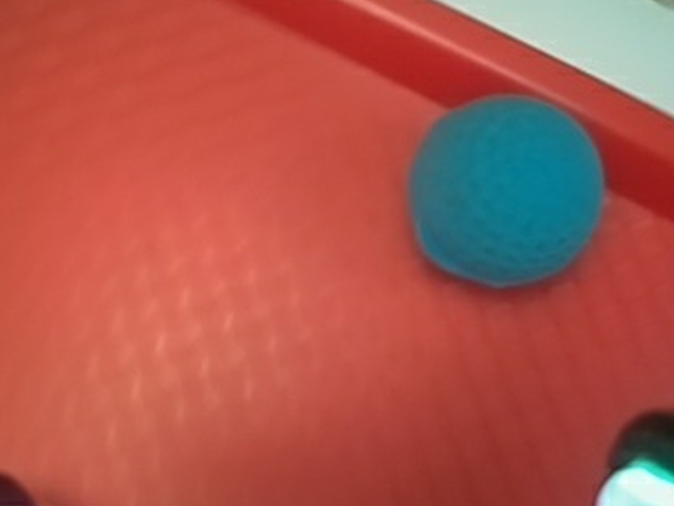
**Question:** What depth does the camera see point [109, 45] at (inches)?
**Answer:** 6.9 inches

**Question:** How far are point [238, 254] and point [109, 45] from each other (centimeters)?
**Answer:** 6.0 centimeters

